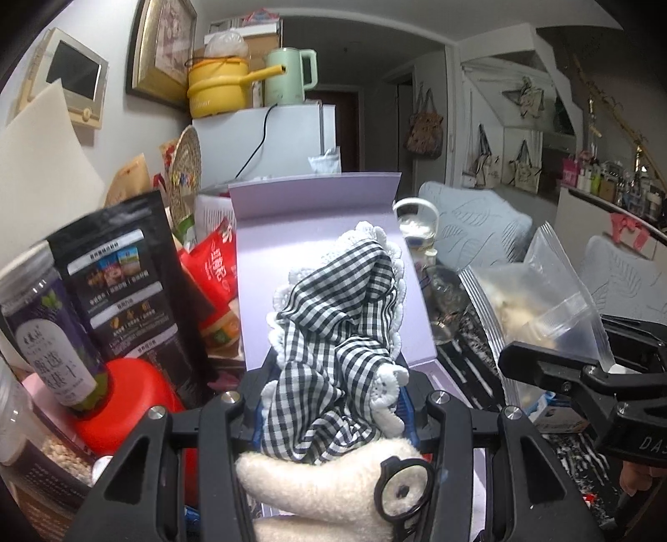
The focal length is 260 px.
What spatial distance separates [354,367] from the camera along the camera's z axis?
0.079m

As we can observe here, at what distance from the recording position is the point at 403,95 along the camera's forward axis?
2.347 meters

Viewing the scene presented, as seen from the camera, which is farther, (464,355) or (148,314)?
(464,355)

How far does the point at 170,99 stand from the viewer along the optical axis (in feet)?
1.748

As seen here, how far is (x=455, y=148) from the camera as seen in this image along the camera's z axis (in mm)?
1560

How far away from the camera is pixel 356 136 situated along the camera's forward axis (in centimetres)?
339.4

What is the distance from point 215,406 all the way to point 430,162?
2.363 metres

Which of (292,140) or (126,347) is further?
(292,140)

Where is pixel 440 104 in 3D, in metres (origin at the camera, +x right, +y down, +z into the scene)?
(0.875, -1.435, 1.575)

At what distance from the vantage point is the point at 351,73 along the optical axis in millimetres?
2398

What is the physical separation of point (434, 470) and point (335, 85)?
13.352 ft

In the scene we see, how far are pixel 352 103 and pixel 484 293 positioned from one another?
4.005 metres

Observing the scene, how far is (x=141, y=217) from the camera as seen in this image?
0.616ft

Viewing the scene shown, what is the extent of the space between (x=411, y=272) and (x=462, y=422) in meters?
0.274

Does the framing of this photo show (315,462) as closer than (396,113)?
Yes

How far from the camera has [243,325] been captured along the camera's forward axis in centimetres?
27.2

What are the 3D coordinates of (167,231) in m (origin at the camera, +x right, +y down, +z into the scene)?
(-0.163, -0.049, 0.212)
